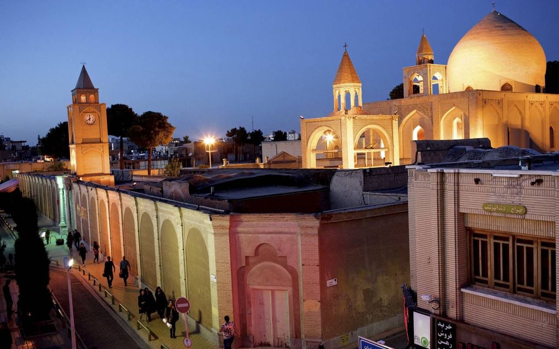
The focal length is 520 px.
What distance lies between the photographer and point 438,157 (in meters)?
21.9

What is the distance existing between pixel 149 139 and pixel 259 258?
4378cm

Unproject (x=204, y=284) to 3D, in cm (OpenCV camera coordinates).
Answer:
(-218, 319, 1494)

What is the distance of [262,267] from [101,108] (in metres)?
25.8

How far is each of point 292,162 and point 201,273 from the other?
35.7m

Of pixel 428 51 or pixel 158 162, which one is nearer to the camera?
pixel 428 51

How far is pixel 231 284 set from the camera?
13.7m

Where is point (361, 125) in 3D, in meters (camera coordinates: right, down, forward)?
(5.87, -3.53, 36.94)

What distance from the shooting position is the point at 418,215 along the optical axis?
33.1ft

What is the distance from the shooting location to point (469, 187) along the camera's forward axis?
9.22 meters

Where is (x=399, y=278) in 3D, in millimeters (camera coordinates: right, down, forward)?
(3516, 3043, 15078)

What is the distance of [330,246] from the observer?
13.3m

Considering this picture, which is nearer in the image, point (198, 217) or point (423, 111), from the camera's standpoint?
point (198, 217)

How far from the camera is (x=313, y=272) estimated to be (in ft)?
43.0

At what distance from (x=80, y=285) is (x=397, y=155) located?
24.2 metres

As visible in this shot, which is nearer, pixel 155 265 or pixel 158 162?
pixel 155 265

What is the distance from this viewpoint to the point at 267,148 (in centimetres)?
6469

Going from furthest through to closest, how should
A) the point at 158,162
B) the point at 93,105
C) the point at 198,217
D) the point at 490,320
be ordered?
the point at 158,162 → the point at 93,105 → the point at 198,217 → the point at 490,320

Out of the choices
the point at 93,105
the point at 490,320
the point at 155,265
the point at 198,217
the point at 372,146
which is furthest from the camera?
the point at 372,146

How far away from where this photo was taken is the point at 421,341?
10062mm

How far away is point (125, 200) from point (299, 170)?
7.44 metres

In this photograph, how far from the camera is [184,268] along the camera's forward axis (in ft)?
52.5

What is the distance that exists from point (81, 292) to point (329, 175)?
1074 centimetres
